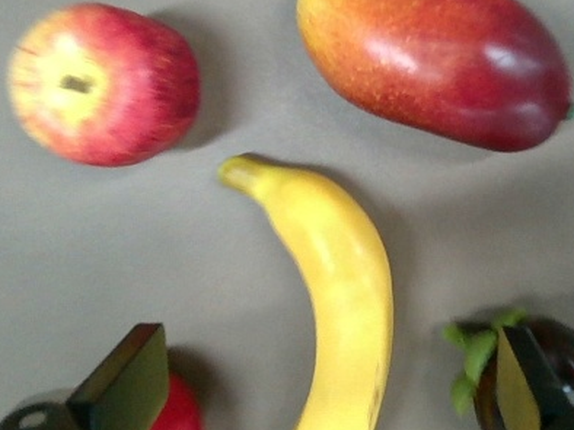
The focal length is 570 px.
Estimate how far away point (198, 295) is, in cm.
29.2
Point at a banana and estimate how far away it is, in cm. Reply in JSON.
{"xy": [325, 229], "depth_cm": 24.9}
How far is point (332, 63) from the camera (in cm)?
22.9
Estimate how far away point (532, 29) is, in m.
0.218
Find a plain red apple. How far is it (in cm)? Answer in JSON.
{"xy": [102, 77], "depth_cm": 22.1}
